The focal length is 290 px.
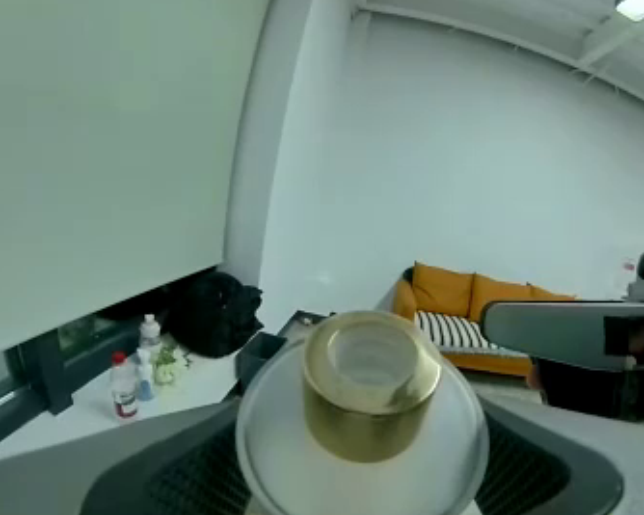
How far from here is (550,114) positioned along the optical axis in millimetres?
1918

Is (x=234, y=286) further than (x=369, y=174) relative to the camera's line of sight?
No

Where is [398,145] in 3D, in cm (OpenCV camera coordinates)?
(59.8, -90.9, 220.9)

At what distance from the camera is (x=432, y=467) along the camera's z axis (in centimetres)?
7.5

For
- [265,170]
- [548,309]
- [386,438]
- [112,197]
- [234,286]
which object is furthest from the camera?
[265,170]

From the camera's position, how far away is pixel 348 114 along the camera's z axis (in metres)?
2.231

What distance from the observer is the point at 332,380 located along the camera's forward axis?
0.236 ft

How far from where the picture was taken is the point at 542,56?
183.5 centimetres

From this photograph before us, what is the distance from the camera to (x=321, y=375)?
7.3 cm

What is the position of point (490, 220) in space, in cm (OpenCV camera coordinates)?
(139.3, -31.5, 216.6)

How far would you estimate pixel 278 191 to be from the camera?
4.872ft

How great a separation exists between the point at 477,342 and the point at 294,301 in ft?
4.543

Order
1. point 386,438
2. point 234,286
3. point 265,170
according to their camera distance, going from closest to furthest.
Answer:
point 386,438 < point 234,286 < point 265,170

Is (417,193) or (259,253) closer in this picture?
(259,253)

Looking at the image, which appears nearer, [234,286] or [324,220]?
[234,286]

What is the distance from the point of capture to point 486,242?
220.0cm

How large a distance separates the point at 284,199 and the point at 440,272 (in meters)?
1.366

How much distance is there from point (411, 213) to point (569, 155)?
1551 mm

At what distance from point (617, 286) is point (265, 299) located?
3.205 m

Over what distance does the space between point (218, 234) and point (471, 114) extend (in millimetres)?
2115

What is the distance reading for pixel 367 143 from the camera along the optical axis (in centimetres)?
224.8

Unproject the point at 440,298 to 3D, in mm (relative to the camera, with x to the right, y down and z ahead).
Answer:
(918, 317, 2130)

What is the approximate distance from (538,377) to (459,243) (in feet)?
7.708
